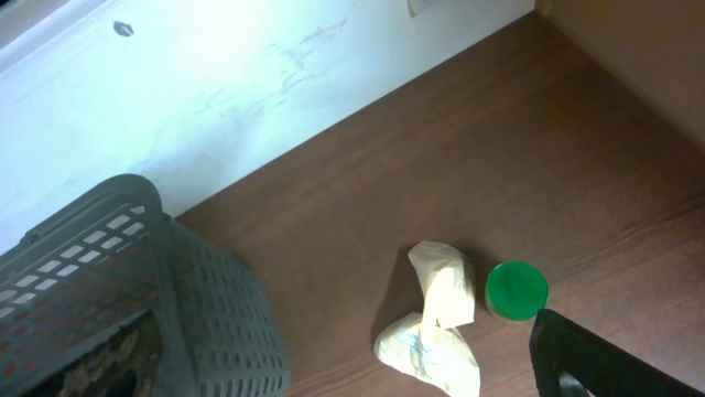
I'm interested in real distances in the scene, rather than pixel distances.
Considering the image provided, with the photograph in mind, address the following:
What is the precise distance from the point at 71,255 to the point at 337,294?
359 mm

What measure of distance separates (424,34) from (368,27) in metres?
0.113

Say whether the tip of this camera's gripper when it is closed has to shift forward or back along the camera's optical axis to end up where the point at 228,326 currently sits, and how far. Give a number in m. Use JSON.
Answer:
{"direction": "forward", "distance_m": 0.313}

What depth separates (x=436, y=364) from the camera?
428 mm

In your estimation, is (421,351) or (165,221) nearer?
(165,221)

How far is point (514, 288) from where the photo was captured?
0.409 metres

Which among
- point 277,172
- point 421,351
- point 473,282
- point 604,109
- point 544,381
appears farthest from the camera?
point 277,172

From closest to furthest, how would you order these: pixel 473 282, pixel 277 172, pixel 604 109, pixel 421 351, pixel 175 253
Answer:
pixel 175 253 → pixel 421 351 → pixel 473 282 → pixel 604 109 → pixel 277 172

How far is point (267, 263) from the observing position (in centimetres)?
61.9

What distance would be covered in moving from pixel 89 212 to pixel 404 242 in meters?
0.413

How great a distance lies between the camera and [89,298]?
53.0 centimetres

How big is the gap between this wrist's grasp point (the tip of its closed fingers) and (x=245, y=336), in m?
0.389

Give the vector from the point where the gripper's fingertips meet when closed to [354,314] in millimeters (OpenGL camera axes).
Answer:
(7, -142, -442)

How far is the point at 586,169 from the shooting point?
513 mm

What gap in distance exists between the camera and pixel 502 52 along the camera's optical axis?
63.7cm

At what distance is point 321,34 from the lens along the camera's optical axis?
524 mm

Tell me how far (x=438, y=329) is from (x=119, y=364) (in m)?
0.419

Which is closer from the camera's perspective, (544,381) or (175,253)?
(544,381)

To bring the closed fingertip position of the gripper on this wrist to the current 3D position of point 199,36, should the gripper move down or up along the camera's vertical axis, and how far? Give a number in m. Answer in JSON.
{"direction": "up", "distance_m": 0.241}

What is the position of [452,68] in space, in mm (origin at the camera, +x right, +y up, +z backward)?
(190, 237, -658)

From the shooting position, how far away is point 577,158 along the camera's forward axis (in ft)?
1.714

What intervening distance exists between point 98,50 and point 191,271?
290 mm

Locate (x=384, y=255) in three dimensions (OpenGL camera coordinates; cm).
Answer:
(5.6, -9.0, -55.8)

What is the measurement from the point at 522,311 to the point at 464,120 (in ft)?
1.089

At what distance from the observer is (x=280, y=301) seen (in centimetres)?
58.3

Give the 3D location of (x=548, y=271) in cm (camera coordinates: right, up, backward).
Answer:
(26.7, -10.0, -47.7)

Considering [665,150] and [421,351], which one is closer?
[421,351]
